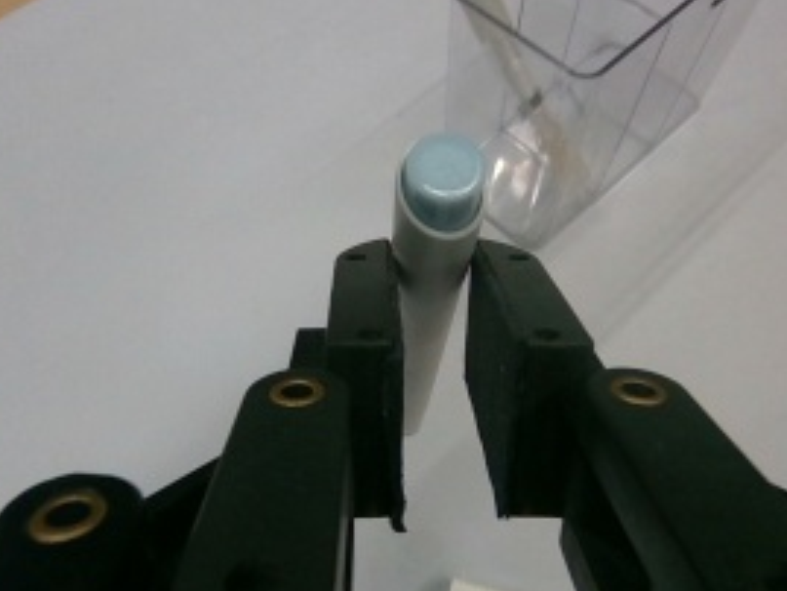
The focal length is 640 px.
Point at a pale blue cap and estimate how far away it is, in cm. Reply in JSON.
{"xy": [443, 165], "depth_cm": 9.9}
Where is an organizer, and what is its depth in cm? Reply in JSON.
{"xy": [589, 112], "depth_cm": 20.9}
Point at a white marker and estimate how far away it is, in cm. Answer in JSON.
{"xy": [437, 206], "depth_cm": 9.8}
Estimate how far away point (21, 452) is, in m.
0.256
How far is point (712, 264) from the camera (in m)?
0.278
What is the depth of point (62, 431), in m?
0.259
